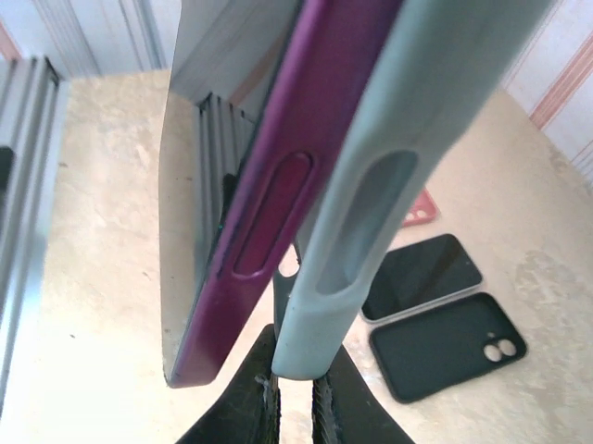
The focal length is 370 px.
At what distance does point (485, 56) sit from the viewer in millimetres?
38

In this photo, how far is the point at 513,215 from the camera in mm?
468

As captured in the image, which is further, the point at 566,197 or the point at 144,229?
the point at 566,197

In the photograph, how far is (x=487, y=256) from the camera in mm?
431

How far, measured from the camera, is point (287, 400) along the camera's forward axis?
1.095ft

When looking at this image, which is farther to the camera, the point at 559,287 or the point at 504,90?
the point at 504,90

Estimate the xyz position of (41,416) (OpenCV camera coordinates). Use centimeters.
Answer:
(-22.2, 17.3, 31.7)

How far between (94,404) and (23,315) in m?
0.125

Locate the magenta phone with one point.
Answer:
(278, 176)

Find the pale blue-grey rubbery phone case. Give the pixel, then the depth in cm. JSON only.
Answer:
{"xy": [408, 111], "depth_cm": 4.2}

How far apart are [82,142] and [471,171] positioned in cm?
54.4

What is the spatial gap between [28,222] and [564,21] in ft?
2.451

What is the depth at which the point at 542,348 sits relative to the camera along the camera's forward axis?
37.3 centimetres

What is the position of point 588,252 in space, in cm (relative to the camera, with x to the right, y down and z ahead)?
(35.9, 4.1, 44.1)

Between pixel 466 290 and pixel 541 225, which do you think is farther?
pixel 541 225

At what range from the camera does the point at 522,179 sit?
504 mm

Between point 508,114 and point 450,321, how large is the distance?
0.389 meters

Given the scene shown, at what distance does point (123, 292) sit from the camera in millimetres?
384

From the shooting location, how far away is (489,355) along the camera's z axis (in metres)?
0.364
